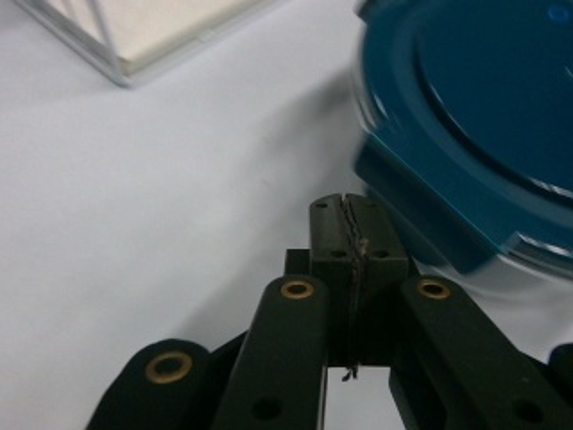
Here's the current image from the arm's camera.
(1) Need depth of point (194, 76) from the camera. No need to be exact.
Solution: 22 centimeters
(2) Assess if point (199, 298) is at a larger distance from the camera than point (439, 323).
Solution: Yes
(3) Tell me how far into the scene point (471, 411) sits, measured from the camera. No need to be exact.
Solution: 4 centimeters
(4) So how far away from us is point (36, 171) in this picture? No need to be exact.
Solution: 18 centimeters
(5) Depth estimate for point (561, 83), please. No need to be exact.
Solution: 13 centimeters
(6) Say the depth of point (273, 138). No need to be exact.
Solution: 20 centimeters
